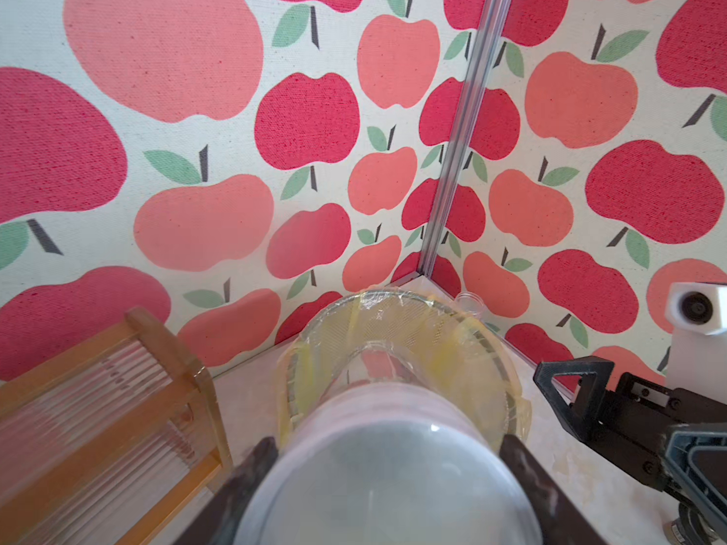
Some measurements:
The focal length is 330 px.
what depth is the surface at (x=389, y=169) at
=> The distance between the lens and the surface at (x=389, y=169) is 670 millimeters.
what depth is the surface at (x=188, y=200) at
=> The distance between the lens and the surface at (x=188, y=200) is 453 millimeters.
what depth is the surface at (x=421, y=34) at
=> The distance between the lens and the surface at (x=421, y=34) is 557 millimeters.
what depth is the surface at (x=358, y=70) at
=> The distance between the lens and the surface at (x=358, y=70) is 519 millimeters.
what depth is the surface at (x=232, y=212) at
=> The distance between the lens and the surface at (x=232, y=212) is 502 millimeters.
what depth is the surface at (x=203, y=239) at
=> The distance between the lens and the surface at (x=203, y=239) is 494 millimeters.
